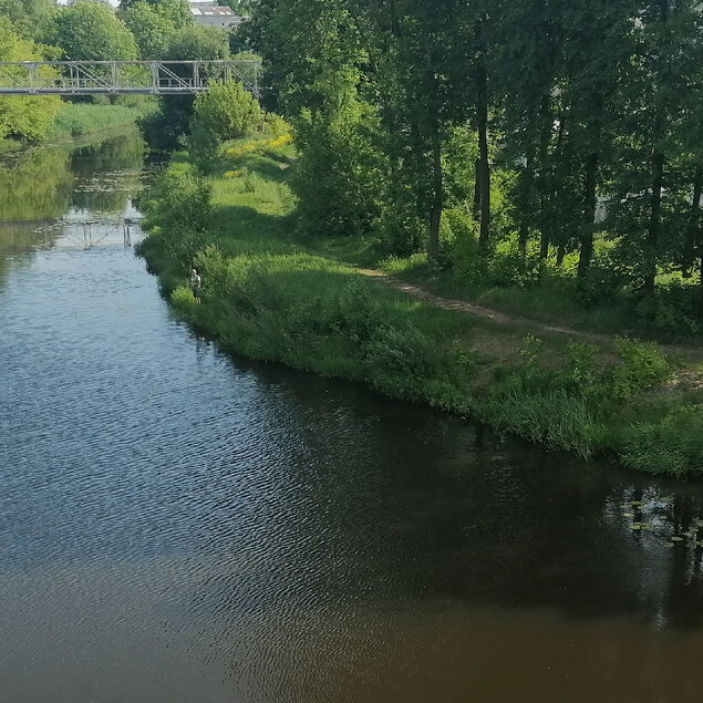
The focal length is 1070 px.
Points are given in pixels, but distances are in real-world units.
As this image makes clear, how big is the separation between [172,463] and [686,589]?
36.3 feet

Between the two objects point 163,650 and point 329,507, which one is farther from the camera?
point 329,507

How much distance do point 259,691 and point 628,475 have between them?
11291 mm

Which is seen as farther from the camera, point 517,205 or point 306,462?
point 517,205

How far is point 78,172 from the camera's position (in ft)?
247

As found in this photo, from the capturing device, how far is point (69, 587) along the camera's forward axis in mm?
17509

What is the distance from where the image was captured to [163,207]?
49246 mm

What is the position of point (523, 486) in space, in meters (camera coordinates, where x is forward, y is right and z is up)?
(22.45, 3.65, -2.87)

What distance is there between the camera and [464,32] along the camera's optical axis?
3127 cm

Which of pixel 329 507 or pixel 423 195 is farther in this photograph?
pixel 423 195

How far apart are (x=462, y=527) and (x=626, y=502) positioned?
3.86m

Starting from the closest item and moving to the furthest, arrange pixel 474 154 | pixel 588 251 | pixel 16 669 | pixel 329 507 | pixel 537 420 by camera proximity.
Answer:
pixel 16 669 < pixel 329 507 < pixel 537 420 < pixel 588 251 < pixel 474 154

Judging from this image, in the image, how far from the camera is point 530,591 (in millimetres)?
17672

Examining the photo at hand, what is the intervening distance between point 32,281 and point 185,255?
6.11 meters

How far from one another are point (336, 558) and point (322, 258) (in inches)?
786

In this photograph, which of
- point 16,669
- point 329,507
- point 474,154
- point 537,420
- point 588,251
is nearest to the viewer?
point 16,669

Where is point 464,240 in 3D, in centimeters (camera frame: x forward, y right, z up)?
(3373, 354, 341)

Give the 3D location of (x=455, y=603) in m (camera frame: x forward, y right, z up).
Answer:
(17.09, 1.70, -4.12)

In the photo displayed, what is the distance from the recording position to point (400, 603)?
17100mm

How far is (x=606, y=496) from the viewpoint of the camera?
2203 centimetres

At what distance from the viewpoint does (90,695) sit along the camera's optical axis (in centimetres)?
1447

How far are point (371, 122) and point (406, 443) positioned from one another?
1818 centimetres

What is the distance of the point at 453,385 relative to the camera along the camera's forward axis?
2747 centimetres
